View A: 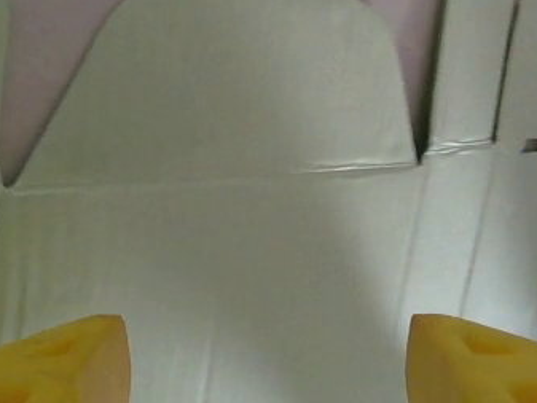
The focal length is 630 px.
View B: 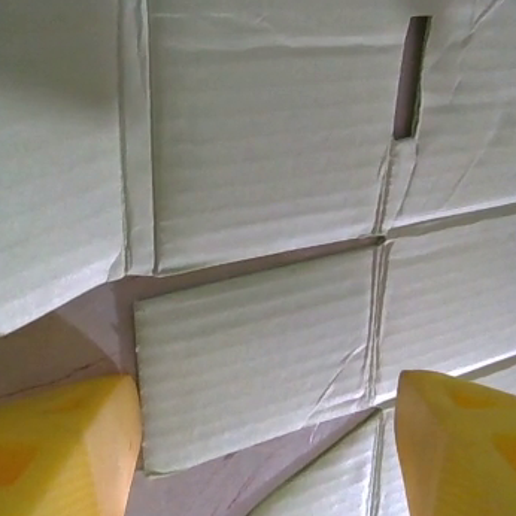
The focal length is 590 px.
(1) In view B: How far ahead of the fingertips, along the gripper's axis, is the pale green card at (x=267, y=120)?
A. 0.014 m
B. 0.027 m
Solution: A.
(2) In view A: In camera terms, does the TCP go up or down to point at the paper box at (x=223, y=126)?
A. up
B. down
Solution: A.
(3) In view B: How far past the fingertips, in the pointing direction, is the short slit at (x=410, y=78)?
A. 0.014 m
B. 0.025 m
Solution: B.
